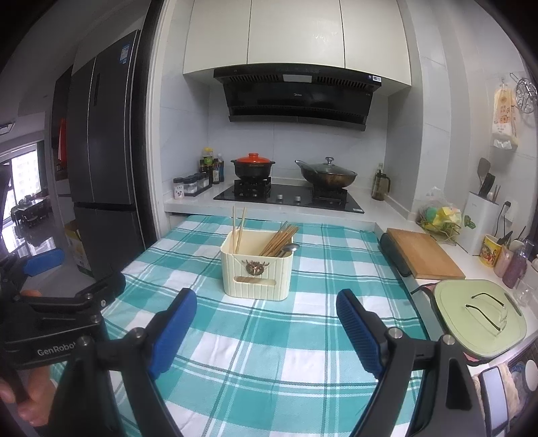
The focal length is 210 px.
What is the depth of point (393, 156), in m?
1.04
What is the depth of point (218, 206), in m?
0.93
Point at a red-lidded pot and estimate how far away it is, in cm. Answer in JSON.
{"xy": [253, 166], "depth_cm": 105.3}
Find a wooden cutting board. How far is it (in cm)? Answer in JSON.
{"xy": [423, 254], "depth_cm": 52.0}
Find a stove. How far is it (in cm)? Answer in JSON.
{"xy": [260, 192], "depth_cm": 111.2}
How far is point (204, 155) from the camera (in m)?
1.30
